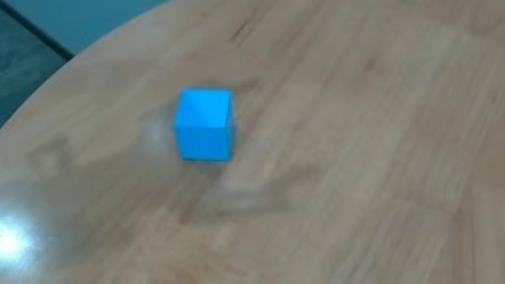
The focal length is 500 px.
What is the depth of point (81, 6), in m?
1.171
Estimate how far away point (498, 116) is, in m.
0.326
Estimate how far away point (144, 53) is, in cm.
36.7
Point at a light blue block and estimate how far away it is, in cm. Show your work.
Pixel: (203, 119)
Opposite edges: (204, 88), (204, 160)
Size in pixels = 160 − 88 = 72 px
Real size ≈ 4.3 cm
Depth = focal length × real size / size in pixels = 500 × 4.3 / 72 = 29.9 cm
